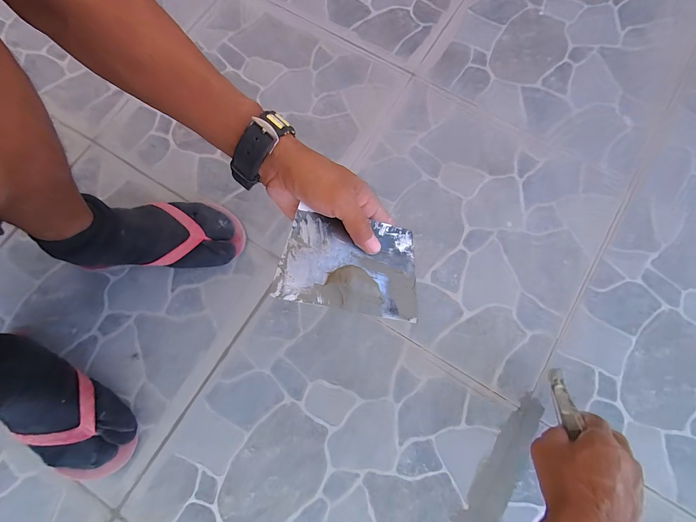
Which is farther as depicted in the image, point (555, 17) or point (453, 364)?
point (555, 17)

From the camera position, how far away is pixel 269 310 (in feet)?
1.554

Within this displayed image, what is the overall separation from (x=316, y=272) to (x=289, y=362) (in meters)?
0.235

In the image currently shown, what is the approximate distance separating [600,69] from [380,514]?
797 millimetres

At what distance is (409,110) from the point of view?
1.787 feet

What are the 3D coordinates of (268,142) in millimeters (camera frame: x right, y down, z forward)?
(-68, -101, 270)

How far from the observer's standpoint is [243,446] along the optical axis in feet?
1.424

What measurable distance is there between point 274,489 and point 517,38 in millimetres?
828

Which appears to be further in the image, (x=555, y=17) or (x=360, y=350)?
(x=555, y=17)

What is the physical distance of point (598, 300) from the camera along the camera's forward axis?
1.531 ft

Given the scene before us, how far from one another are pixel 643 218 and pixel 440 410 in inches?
17.37

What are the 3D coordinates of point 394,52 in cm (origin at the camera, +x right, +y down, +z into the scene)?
(8.2, -37.2, 56.5)

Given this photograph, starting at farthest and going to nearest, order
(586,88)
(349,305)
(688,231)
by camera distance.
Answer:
(586,88)
(688,231)
(349,305)

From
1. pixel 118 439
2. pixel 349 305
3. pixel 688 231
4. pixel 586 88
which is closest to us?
pixel 349 305

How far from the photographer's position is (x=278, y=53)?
1.895 feet

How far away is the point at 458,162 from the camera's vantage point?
0.520m

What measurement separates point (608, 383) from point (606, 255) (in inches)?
7.43

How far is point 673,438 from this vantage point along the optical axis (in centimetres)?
42.3

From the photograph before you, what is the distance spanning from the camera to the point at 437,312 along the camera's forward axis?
471 millimetres

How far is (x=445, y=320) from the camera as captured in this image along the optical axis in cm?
46.8

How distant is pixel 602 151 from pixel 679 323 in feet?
0.941

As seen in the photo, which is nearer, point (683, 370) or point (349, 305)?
point (349, 305)

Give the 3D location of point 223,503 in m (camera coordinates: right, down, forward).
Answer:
(-0.167, 0.325, 0.420)
